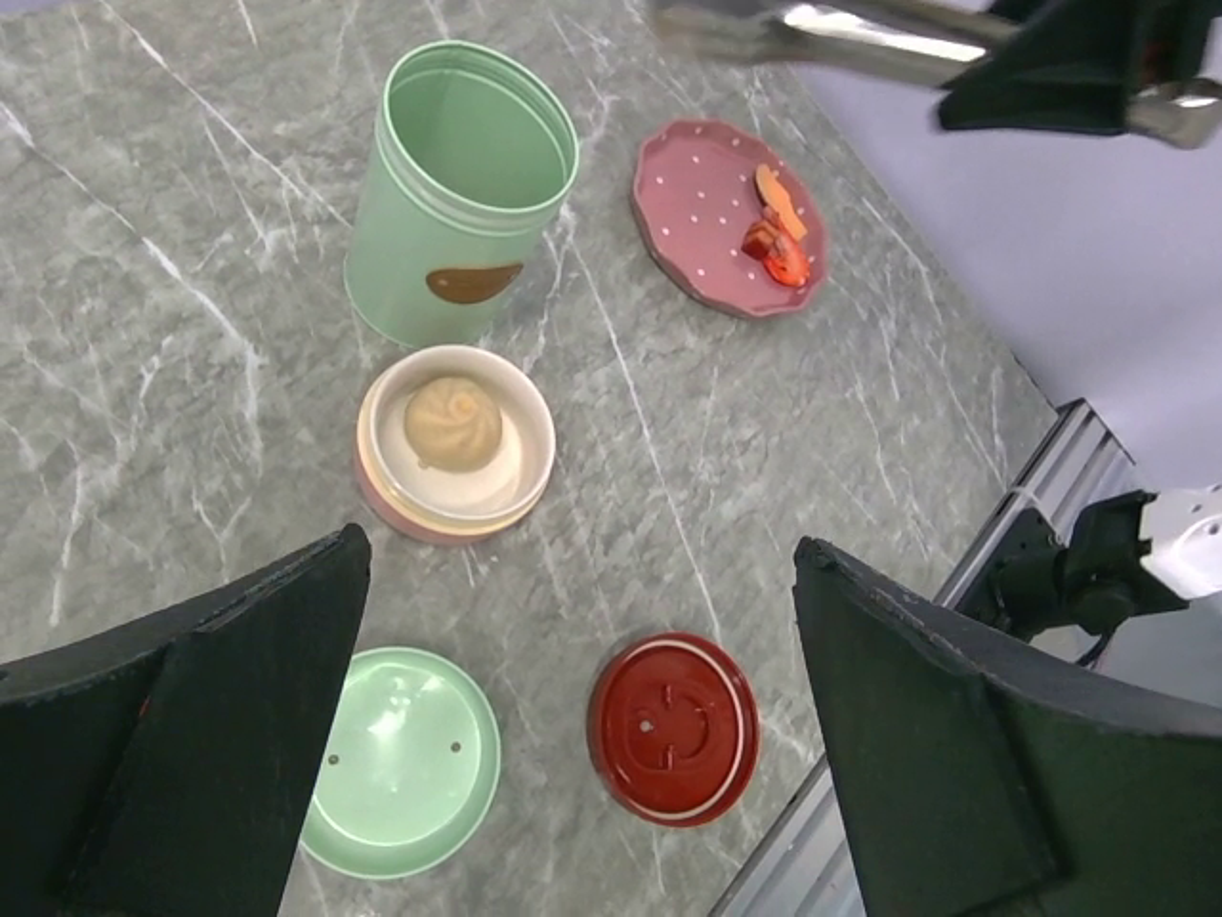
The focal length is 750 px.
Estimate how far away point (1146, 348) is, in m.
0.742
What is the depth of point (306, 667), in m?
0.120
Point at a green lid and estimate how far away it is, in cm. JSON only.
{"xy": [405, 788], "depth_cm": 39.9}
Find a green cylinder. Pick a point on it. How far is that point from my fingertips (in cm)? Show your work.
Where the fingertips would meet: at (578, 552), depth ≈ 14.9 cm
Green cylinder: at (478, 151), depth ≈ 45.7 cm
Forward = object depth - fingertip depth = 45.7 - 14.9 = 30.8 cm
Right of the fingertips ≈ -7.4 cm
Down from the fingertips ≈ -20.9 cm
Total distance = sqrt(forward^2 + right^2 + down^2) = sqrt(30.8^2 + (-7.4)^2 + (-20.9)^2) = 38.0 cm
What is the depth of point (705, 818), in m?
0.460
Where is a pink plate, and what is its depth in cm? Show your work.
Position in the image: (697, 205)
Opposite edges: (648, 140), (808, 301)
Size in the image = sqrt((808 - 648)^2 + (301 - 140)^2) = 227 px
True size ≈ 19.4 cm
Depth = focal length * true size / size in the image = 750 * 19.4 / 227 = 64.1 cm
